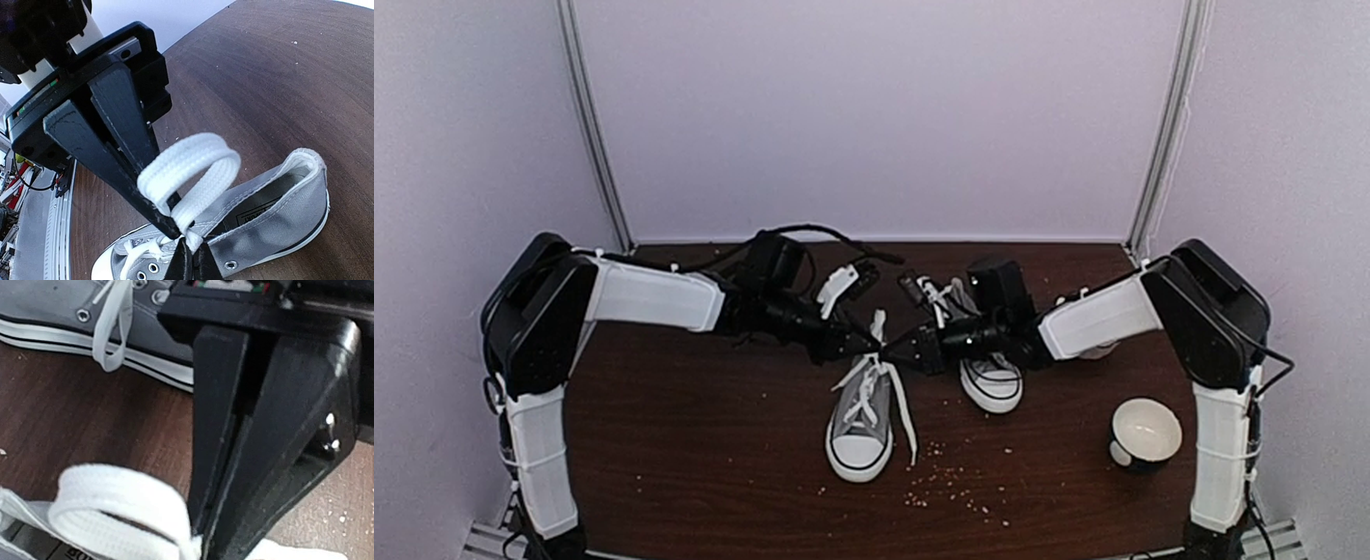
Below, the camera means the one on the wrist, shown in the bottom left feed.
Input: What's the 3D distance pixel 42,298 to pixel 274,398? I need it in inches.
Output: 6.7 inches.
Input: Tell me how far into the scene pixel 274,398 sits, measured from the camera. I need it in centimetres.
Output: 9.1 centimetres.
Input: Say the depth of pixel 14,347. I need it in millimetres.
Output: 230 millimetres.
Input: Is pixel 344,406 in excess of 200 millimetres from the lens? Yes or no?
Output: No.
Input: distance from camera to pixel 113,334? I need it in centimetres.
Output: 20.9 centimetres.
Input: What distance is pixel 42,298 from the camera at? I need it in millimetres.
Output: 196 millimetres.
